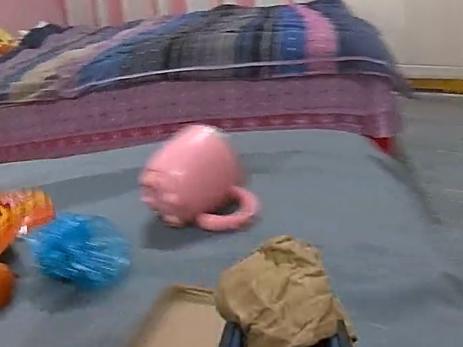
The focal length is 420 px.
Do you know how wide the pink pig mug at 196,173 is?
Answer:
8.8 cm
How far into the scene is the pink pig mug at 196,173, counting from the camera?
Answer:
34.0 cm
